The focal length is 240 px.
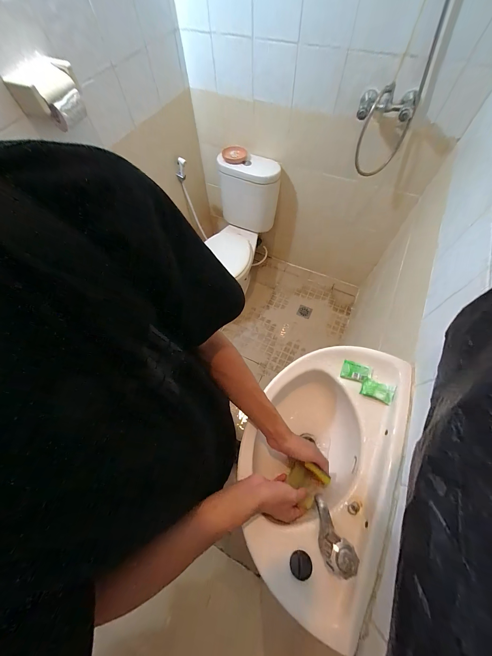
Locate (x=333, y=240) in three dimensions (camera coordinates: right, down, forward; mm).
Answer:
(656, -656, 1813)

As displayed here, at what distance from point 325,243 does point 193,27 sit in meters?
1.365

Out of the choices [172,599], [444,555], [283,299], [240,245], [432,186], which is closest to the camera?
[444,555]

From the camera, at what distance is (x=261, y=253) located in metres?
1.927

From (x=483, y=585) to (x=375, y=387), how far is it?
1.250 feet

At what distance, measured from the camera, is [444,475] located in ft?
0.844

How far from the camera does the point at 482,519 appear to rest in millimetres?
213

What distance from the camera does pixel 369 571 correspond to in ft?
1.327

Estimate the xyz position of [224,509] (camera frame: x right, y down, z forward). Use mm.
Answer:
(-37, 307, 406)

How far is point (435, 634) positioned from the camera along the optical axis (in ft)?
0.651

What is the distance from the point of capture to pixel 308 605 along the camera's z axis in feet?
1.327

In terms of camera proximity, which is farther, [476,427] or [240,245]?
[240,245]

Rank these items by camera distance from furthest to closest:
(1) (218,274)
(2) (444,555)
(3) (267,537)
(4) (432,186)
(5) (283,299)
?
1. (5) (283,299)
2. (4) (432,186)
3. (3) (267,537)
4. (1) (218,274)
5. (2) (444,555)

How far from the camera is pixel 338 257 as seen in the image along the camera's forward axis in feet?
6.281

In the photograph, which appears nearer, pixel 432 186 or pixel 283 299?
pixel 432 186

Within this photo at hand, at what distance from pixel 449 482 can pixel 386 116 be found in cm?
132.5

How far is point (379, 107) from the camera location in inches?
36.77

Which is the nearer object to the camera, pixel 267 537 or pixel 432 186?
pixel 267 537

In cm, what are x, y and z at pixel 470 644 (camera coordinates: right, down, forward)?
(16.6, 23.3, 17.8)

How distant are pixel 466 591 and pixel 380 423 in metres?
0.359

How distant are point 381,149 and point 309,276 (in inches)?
37.94

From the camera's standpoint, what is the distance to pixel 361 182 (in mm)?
1257

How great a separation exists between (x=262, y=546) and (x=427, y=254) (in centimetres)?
173.2
